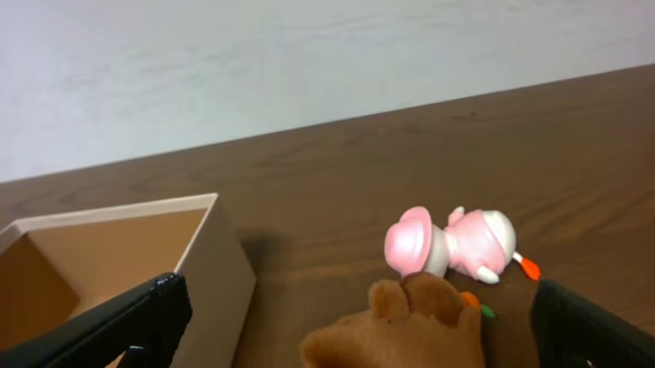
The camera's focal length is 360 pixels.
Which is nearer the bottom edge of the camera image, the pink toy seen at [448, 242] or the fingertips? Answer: the fingertips
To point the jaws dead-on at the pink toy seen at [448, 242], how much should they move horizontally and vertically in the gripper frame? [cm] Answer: right: 7.5 centimetres, then down: 10.4 centimetres
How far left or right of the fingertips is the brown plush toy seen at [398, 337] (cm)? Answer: right: 2.1 centimetres
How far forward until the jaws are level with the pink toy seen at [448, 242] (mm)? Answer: approximately 177 millimetres
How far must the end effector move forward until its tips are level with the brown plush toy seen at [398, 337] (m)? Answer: approximately 0.061 metres
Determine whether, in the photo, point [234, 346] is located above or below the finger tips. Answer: below
